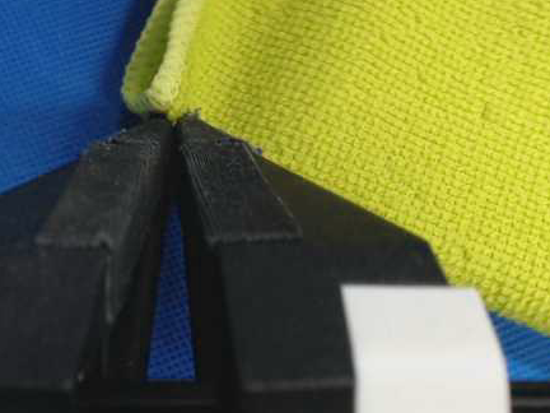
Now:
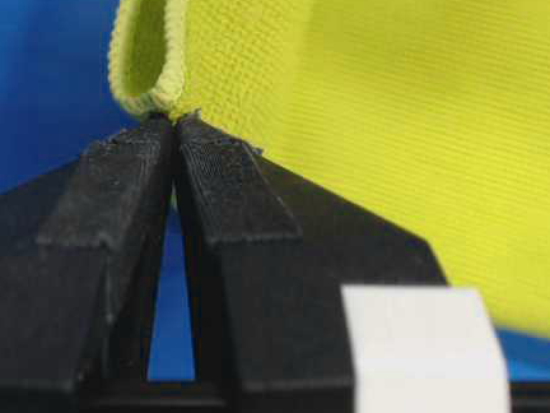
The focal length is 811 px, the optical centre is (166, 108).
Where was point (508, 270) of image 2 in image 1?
out of view
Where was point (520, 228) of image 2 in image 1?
out of view
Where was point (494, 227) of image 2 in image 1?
out of view
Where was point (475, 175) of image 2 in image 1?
out of view
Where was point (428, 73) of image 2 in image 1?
out of view
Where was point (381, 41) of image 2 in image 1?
out of view
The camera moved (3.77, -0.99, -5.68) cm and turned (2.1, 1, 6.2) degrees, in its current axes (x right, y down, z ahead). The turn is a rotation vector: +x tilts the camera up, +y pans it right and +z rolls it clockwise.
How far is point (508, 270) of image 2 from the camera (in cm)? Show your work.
Match in image 1: out of view, so can't triangulate
Estimated depth ≈ 18.3 cm
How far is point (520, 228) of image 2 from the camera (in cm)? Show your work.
Match in image 1: out of view, so can't triangulate
Estimated depth ≈ 18.3 cm
